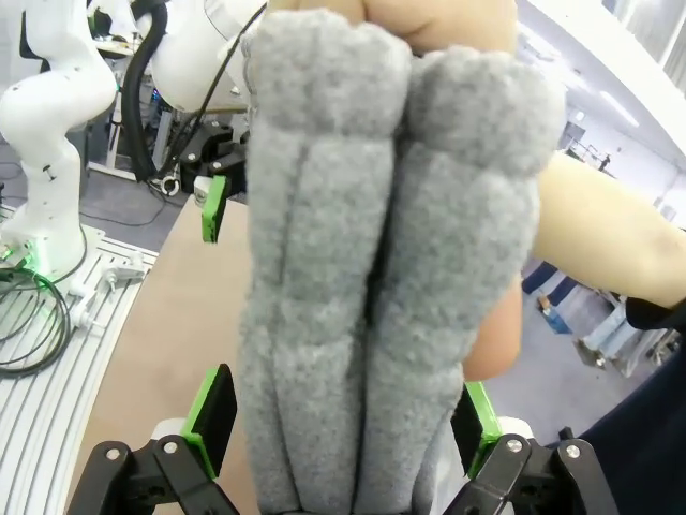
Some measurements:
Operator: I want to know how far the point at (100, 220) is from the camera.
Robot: 1.834m.
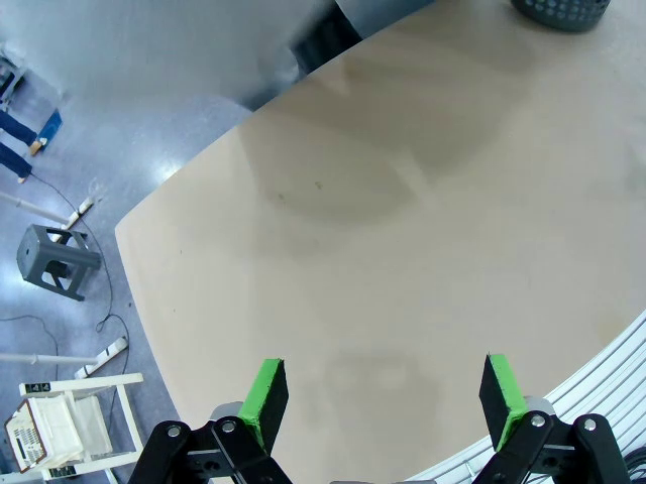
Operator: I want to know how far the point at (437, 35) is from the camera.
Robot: 0.503m.
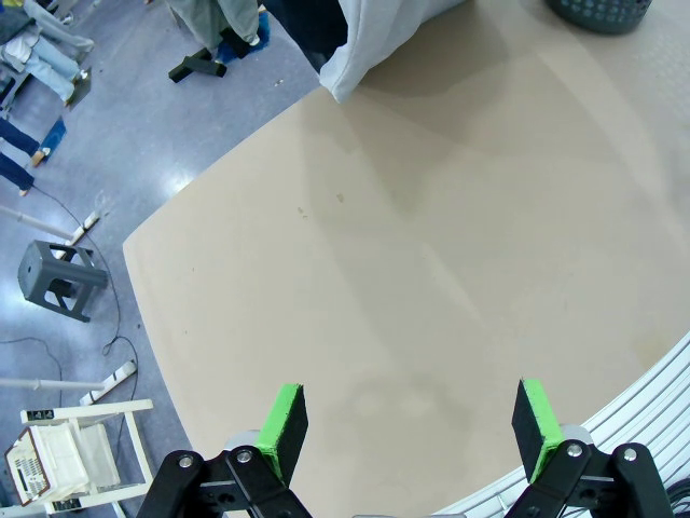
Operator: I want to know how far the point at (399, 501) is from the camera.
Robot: 0.406m.
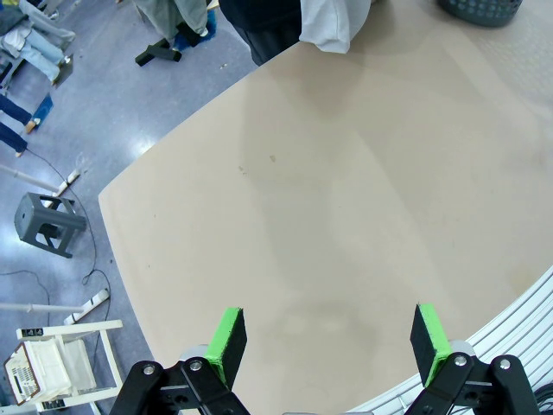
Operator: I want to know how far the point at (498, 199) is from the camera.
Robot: 0.385m.
